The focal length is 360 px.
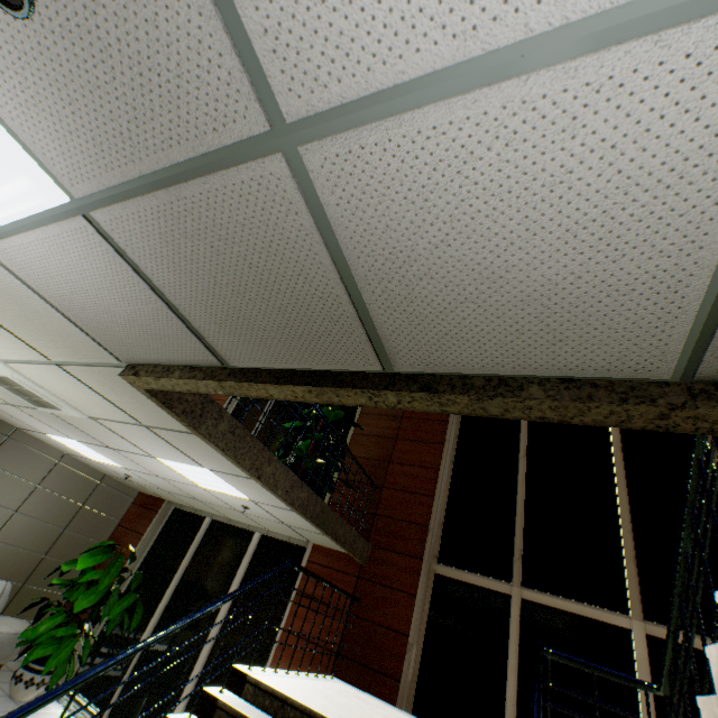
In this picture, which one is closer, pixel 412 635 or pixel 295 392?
pixel 295 392

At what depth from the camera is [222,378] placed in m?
2.04

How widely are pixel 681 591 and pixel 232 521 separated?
7008mm

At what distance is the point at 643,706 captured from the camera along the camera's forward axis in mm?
4008

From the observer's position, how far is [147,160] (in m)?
1.13

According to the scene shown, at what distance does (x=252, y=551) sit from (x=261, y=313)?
6.72 meters

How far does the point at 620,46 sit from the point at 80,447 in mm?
7829

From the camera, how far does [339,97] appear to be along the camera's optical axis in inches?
32.4

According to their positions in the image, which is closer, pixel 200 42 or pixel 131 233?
pixel 200 42

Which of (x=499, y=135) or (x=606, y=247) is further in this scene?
(x=606, y=247)

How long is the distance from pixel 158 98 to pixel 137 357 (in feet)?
5.93

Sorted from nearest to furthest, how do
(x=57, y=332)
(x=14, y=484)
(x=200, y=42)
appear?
(x=200, y=42)
(x=57, y=332)
(x=14, y=484)

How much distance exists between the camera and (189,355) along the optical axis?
2096 mm

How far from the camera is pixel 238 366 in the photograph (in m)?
2.01

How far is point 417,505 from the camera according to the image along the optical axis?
6.19 metres

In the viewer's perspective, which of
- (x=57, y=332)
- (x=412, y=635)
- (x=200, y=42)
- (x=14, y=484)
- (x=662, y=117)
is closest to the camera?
(x=662, y=117)

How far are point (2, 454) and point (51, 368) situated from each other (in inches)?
206

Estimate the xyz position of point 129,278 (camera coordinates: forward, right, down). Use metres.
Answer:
(1.67, -1.07, -0.37)

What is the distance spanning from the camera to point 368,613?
213 inches

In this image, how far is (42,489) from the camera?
6.96 m

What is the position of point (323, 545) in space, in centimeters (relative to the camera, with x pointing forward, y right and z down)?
(625, -62, 325)

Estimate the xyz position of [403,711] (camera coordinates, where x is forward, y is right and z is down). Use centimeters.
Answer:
(449, 55, 441)

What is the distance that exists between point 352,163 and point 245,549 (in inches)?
302
